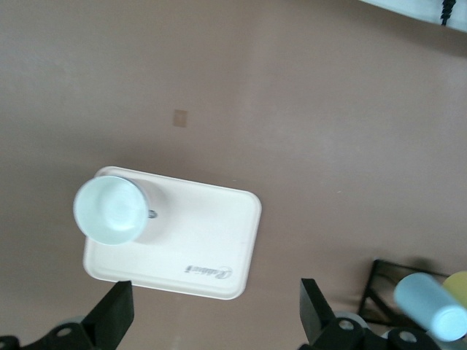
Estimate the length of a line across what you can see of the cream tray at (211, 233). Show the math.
Physical size ≈ 22.0 cm
Opposite edges: (162, 289), (180, 179)
Size in pixels = √((180 − 162)² + (289 − 179)²) = 111 px
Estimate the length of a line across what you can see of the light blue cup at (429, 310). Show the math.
Physical size ≈ 6.8 cm
Opposite edges: (417, 323), (448, 292)
Size in pixels = √((448 − 417)² + (323 − 292)²) = 44 px
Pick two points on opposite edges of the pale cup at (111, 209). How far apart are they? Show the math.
Physical size ≈ 11.8 cm
Opposite edges: (111, 176), (111, 244)
Size in pixels = 244 − 176 = 68 px
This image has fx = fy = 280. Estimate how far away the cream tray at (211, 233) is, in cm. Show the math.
Distance from the camera = focal length × physical size / size in pixels = 280 × 22.0 / 111 = 55.5 cm
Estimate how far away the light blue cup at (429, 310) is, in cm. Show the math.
Distance from the camera = focal length × physical size / size in pixels = 280 × 6.8 / 44 = 43.3 cm
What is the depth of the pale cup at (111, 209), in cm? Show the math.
Distance from the camera = focal length × physical size / size in pixels = 280 × 11.8 / 68 = 48.6 cm
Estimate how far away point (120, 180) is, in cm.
48.2
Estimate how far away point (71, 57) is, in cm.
48.3
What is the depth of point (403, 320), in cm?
51.4
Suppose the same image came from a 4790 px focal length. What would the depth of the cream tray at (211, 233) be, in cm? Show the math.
Distance from the camera = focal length × physical size / size in pixels = 4790 × 22.0 / 111 = 949.4 cm
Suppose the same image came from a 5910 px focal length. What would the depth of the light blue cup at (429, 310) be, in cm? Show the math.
Distance from the camera = focal length × physical size / size in pixels = 5910 × 6.8 / 44 = 913.4 cm
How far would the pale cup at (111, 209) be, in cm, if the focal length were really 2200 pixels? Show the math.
Distance from the camera = focal length × physical size / size in pixels = 2200 × 11.8 / 68 = 381.8 cm
